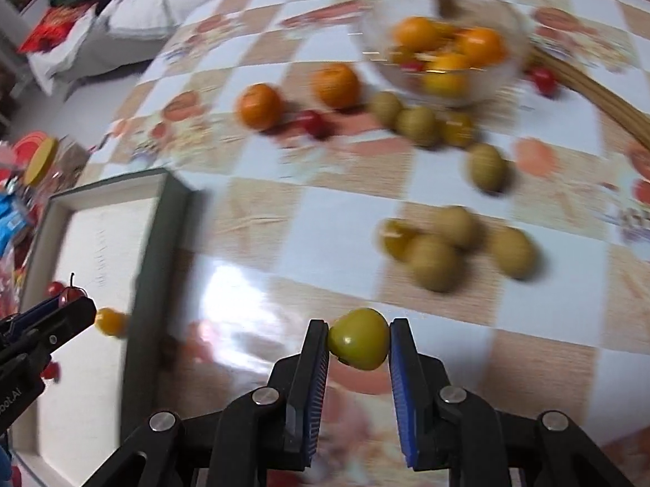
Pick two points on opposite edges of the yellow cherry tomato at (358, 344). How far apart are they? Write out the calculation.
Physical size ≈ 2.1 cm
Edges: (358, 308), (358, 369)
Size in pixels = 369 − 308 = 61 px
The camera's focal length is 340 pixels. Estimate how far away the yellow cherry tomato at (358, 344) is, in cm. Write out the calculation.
Distance = focal length × physical size / size in pixels = 340 × 2.1 / 61 = 11.7 cm
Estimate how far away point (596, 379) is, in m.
0.141
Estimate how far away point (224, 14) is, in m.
0.367
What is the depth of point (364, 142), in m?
0.228
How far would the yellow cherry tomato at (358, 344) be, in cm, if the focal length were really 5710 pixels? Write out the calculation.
Distance = focal length × physical size / size in pixels = 5710 × 2.1 / 61 = 196.6 cm
